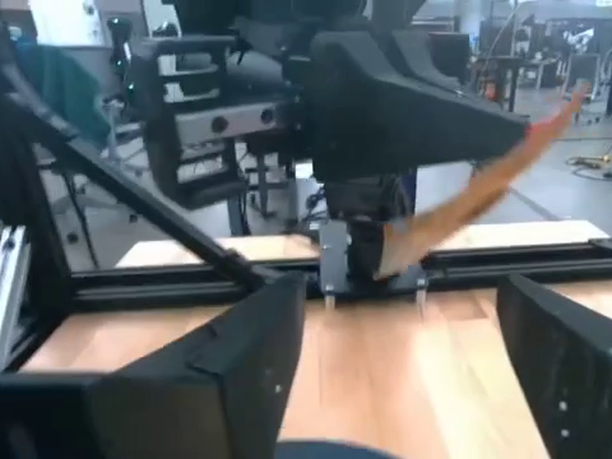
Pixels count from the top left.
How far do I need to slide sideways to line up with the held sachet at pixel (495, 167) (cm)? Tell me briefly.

For the held sachet at pixel (495, 167): 3.7cm to the right.

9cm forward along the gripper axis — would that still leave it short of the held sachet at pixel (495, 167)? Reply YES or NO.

NO

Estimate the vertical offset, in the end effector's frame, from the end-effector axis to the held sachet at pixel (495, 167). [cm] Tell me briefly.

It's 2.3cm up.

